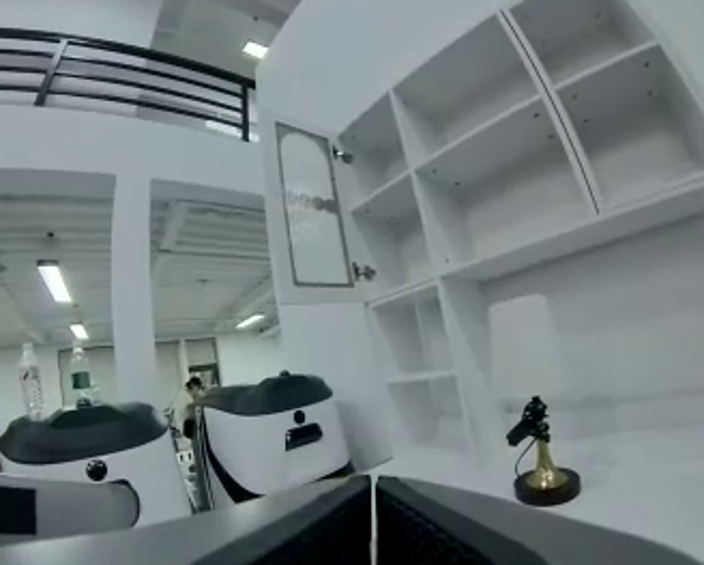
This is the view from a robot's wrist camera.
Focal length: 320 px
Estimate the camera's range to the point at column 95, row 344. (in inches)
The depth is 160.4 inches.
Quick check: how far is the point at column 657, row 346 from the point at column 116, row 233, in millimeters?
Close to 2165 millimeters.
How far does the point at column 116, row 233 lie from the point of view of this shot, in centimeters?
149.3 centimeters.
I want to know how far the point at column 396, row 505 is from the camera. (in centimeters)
Looks like 8.4 centimeters.
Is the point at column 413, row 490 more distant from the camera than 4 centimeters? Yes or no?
Yes.
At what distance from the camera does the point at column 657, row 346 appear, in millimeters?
Depth: 559 millimeters.
